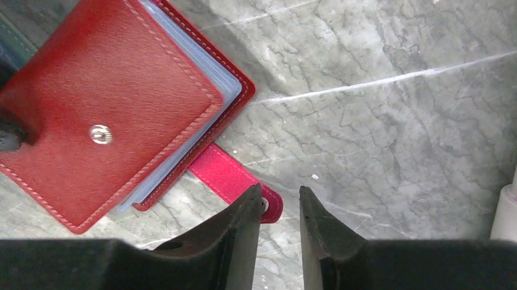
Operator: sideways move needed to align with the red card holder near (109, 76)? Roughly is fine. Reply in plain English.
Robot: 7 centimetres to the left to line up with the red card holder near (109, 76).
Operator: Along the gripper's pointing direction, would the red card holder near (109, 76) lie beyond a 4 centimetres advance?
Robot: No
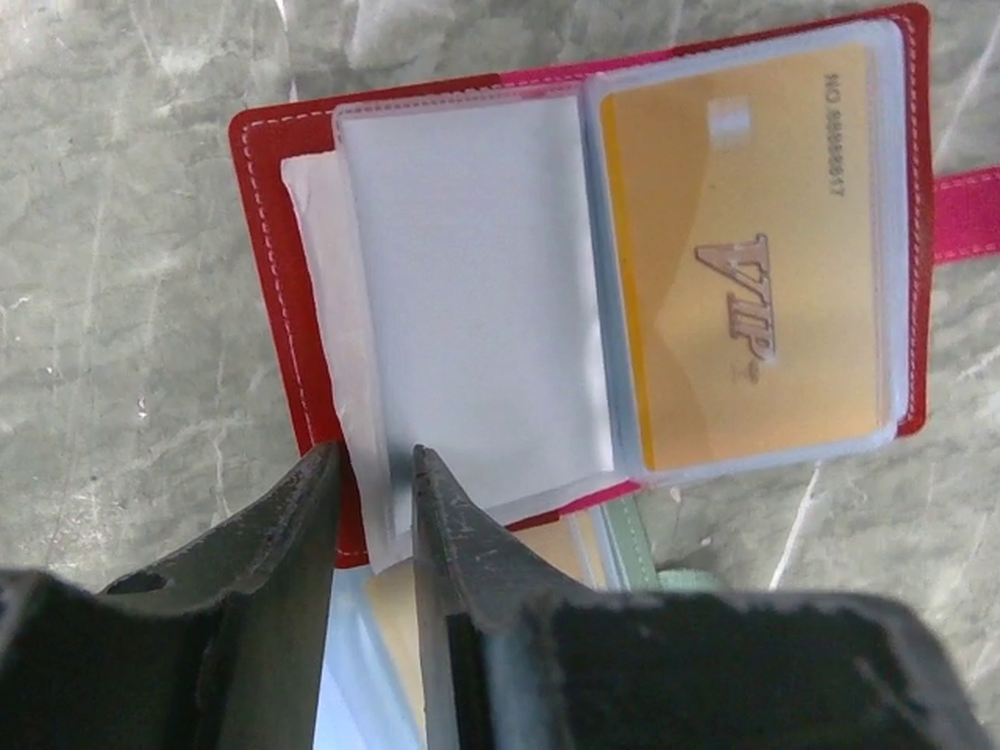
Operator: sideways move needed to align with the red card holder near (282, 132)? Roughly is fine. Reply in plain English.
Robot: 2 centimetres to the left to line up with the red card holder near (282, 132).
Operator: Along the gripper's pointing direction, would the gold credit card near (738, 163) lie beyond a 2.1 centimetres advance?
Robot: Yes
